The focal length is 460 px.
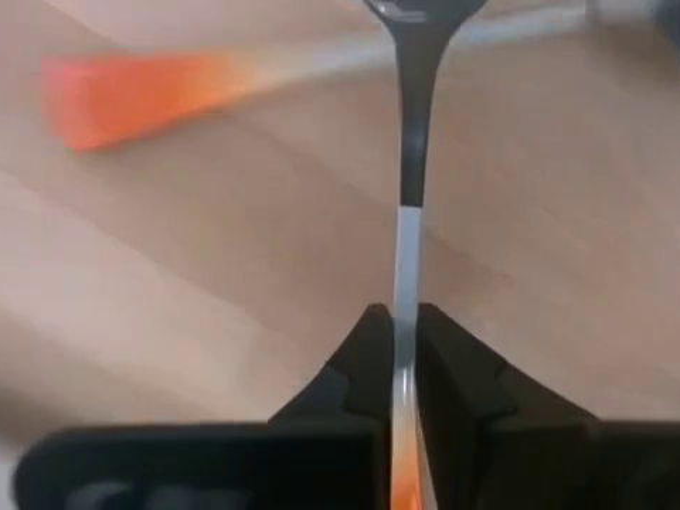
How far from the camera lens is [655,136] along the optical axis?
9.7 cm

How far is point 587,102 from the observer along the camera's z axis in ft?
0.320

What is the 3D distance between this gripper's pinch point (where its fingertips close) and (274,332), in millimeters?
39

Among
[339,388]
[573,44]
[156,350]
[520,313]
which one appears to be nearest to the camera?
[339,388]

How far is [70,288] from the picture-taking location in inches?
5.40

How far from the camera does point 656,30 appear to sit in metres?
0.091

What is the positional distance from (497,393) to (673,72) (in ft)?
0.268

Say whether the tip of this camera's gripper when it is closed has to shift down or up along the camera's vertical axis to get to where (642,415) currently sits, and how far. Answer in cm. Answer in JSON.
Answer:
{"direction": "down", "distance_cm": 2.5}

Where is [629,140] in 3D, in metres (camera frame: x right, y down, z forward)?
(0.065, -0.025, 0.098)

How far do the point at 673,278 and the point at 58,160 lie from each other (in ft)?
0.527

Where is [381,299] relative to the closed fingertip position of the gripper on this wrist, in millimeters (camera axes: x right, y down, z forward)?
(-3, -6, 12)

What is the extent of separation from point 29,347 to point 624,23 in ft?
0.606

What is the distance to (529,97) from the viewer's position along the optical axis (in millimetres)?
99

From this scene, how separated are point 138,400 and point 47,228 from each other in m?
0.059

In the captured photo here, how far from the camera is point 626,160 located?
100 millimetres

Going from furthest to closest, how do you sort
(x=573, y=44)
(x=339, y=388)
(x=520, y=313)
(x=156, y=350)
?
(x=156, y=350)
(x=520, y=313)
(x=573, y=44)
(x=339, y=388)

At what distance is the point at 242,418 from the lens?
0.463 feet

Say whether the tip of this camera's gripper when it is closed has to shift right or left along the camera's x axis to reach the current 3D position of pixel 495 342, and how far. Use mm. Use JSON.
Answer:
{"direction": "right", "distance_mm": 27}

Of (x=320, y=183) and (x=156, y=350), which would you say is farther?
(x=156, y=350)

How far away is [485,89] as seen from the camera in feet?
0.330

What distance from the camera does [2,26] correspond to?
116 millimetres

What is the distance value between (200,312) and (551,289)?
9.5 centimetres

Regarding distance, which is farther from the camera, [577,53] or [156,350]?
[156,350]

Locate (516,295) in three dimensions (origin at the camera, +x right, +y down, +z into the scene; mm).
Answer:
(45, 10, 114)

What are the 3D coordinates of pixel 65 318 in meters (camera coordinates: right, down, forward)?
(-0.084, 0.019, 0.141)

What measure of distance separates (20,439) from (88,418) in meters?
0.030

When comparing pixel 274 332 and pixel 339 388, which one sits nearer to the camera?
pixel 339 388
